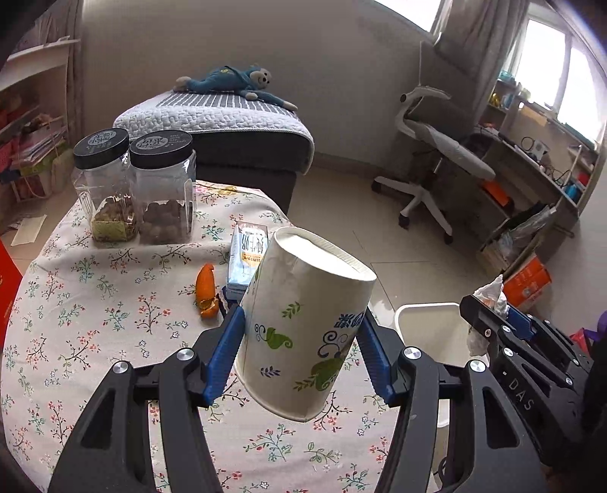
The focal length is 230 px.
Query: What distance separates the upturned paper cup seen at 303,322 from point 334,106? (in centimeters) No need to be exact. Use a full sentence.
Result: The distance from the upturned paper cup seen at 303,322 to point 334,106 is 130 cm.
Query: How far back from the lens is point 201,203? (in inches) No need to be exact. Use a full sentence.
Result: The depth of point 201,203 is 16 in.
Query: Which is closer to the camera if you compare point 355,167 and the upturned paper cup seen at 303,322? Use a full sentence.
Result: Measured from the camera, the closer of point 355,167 and the upturned paper cup seen at 303,322 is the upturned paper cup seen at 303,322.
